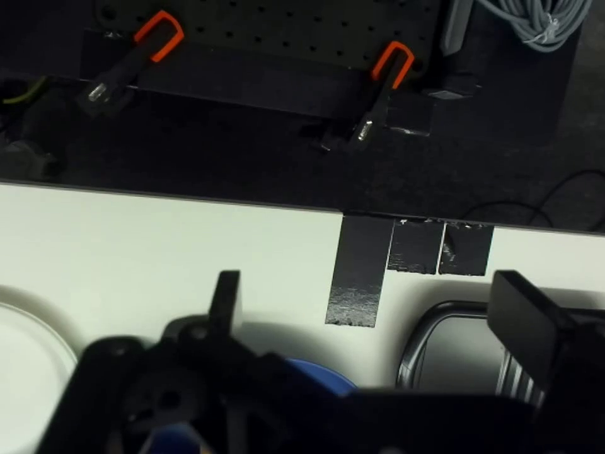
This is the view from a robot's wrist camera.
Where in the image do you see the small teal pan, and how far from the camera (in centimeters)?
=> I can't spot any small teal pan.
distance from camera to point (251, 205), in centimeters?
=> I'd say 41.6 centimetres.
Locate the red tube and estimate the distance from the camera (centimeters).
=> The camera can't see the red tube from here.
Find the depth of the edge bearing black tape strips near (416, 248). Use centimeters.
=> Estimated at 45.3 centimetres.
